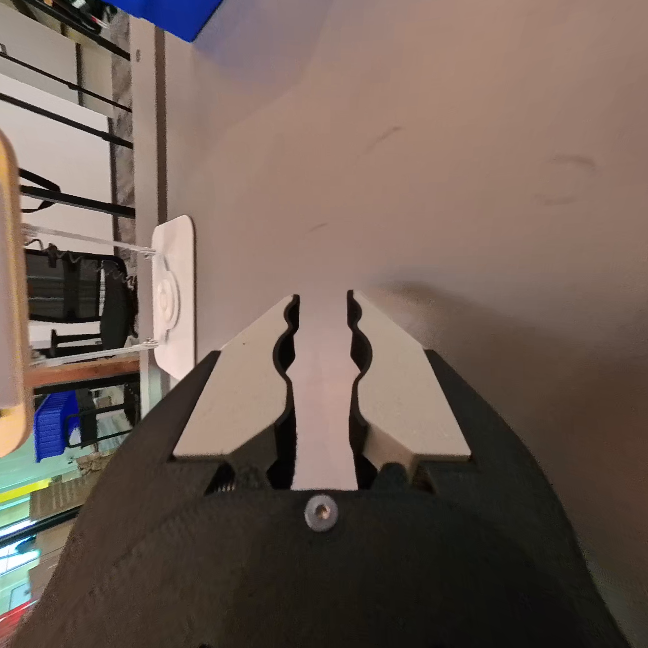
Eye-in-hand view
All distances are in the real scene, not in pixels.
the point at (4, 490) → the point at (565, 28) length = 5.772 m
closer one (the point at (586, 44), the point at (275, 38)) = The point at (586, 44)
camera depth of the point at (4, 490) = 3.448 m
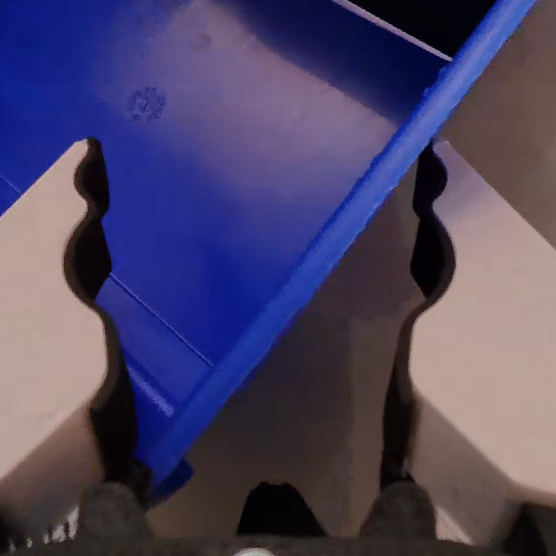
the point at (540, 414) → the point at (224, 312) length = 0.123 m
closer one (the point at (224, 312), the point at (91, 210)) = The point at (91, 210)
camera depth of the point at (235, 303) = 0.185 m
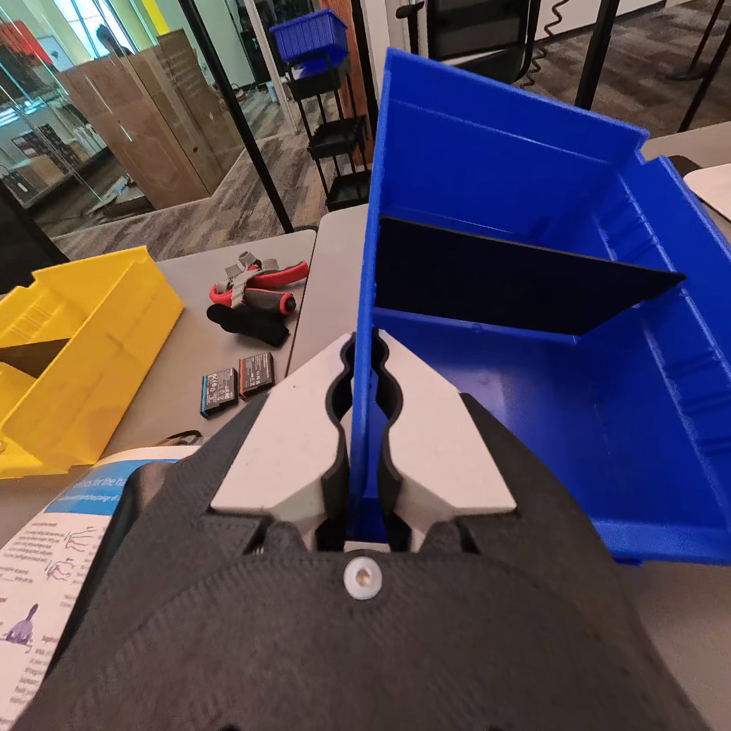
the point at (9, 683) → the point at (230, 163) length = 3.889 m
closer one (the point at (9, 683), the point at (230, 163)) = The point at (9, 683)
camera depth of the point at (150, 123) = 2.294 m
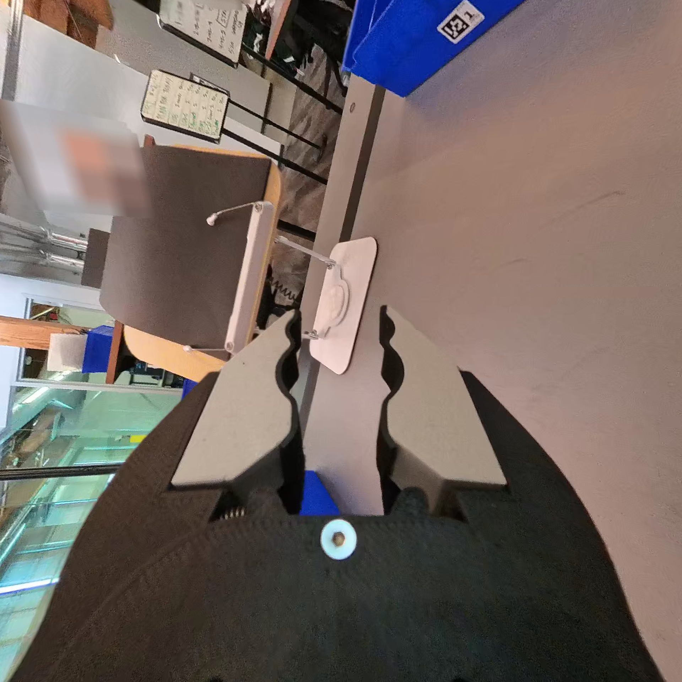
the point at (111, 455) → the point at (32, 405) length = 1.370 m
closer one (the point at (23, 414), the point at (431, 468)) = The point at (431, 468)
camera depth of the point at (489, 293) = 0.261 m
